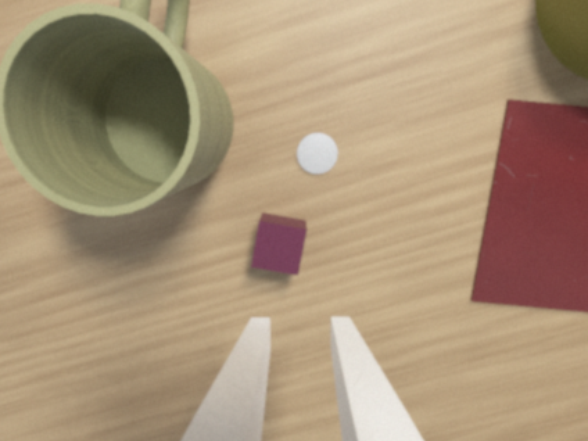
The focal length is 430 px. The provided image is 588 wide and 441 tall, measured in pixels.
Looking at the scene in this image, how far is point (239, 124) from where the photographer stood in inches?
8.82

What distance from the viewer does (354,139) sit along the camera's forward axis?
8.89 inches

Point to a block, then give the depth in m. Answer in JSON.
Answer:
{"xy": [279, 243], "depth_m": 0.212}

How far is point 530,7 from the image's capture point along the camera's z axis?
0.702 ft

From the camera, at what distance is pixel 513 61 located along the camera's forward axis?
21.9 cm

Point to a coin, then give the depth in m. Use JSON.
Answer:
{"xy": [316, 153], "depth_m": 0.225}

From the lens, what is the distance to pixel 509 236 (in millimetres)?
233

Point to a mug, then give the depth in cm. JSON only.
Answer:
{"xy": [113, 99], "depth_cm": 21.8}

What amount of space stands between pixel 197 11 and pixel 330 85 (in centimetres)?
7.5

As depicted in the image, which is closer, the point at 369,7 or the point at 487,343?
the point at 369,7

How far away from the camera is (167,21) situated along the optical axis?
0.19 meters

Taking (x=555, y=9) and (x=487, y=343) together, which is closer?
(x=555, y=9)

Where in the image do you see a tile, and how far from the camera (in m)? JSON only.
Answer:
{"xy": [563, 211], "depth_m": 0.231}

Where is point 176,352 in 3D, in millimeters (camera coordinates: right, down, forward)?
(-68, 77, 249)

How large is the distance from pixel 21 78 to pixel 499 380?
0.28 meters

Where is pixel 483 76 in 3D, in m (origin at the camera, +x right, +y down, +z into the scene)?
(0.095, -0.072, 0.220)

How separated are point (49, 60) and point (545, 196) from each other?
23.7 centimetres

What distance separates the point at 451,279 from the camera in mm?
240

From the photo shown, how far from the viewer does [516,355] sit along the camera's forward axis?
0.817 feet

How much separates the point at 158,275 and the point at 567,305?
0.744 feet

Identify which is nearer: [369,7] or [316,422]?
[369,7]
